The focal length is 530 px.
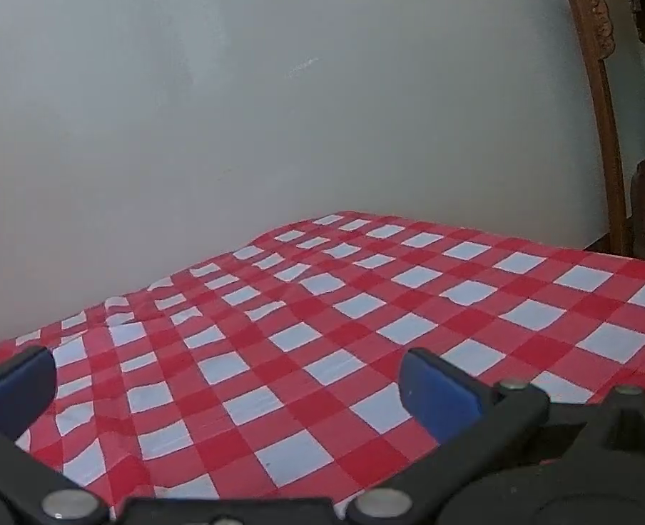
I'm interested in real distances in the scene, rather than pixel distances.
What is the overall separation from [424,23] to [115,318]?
60.2 centimetres

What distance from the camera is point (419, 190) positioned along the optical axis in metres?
0.77

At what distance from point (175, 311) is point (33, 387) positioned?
389mm

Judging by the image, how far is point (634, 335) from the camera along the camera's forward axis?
252 mm

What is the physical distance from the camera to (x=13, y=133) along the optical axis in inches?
20.35

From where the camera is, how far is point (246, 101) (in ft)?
2.08

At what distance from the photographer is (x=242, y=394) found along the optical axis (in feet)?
1.05

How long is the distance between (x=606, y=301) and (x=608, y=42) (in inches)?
25.52

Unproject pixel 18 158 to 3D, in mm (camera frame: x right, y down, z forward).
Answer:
(-343, -117, 525)

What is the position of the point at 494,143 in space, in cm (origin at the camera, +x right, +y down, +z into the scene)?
(28.5, -18.8, 82.2)

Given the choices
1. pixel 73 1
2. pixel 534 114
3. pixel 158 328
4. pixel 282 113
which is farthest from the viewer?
pixel 534 114

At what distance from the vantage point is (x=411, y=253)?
1.562 ft

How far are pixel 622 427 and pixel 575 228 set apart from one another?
3.198ft

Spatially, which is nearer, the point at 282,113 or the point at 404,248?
the point at 404,248

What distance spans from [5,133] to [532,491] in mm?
619

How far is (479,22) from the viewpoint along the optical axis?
78.3 cm

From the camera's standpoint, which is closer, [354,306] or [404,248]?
[354,306]

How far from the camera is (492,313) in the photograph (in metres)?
0.33

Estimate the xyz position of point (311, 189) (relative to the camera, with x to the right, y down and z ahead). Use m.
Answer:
(-0.014, -0.095, 0.692)

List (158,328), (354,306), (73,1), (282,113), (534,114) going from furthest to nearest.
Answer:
(534,114)
(282,113)
(73,1)
(158,328)
(354,306)

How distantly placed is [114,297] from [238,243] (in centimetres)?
17.0

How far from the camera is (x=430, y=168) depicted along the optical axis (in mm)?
771

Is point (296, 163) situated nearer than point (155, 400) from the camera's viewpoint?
No
